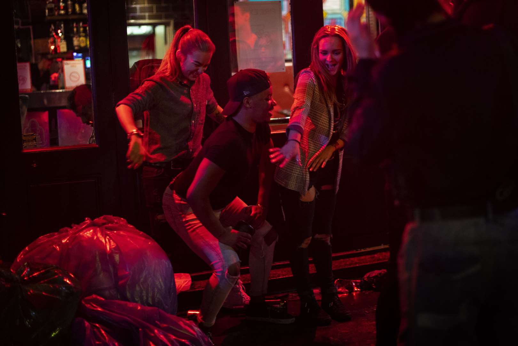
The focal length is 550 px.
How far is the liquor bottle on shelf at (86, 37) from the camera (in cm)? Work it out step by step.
Edges: (86, 24), (87, 48)
Actual size ≈ 20.9 cm
Size in the image = √((87 − 86)² + (48 − 24)²) = 24 px
Depth = focal length × actual size / size in the image = 550 × 20.9 / 24 = 479.0 cm
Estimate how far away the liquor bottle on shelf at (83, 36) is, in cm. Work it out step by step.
Edges: (81, 22), (83, 48)
Actual size ≈ 24.0 cm
Size in the image = √((83 − 81)² + (48 − 22)²) = 26 px
Depth = focal length × actual size / size in the image = 550 × 24.0 / 26 = 507.7 cm
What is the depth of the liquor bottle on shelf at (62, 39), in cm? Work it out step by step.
Edges: (60, 22), (64, 52)
Actual size ≈ 28.8 cm
Size in the image = √((64 − 60)² + (52 − 22)²) = 30 px
Depth = focal length × actual size / size in the image = 550 × 28.8 / 30 = 528.0 cm
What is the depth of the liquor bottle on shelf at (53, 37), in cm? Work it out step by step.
Edges: (52, 23), (53, 54)
Actual size ≈ 29.2 cm
Size in the image = √((53 − 52)² + (54 − 23)²) = 31 px
Depth = focal length × actual size / size in the image = 550 × 29.2 / 31 = 518.1 cm
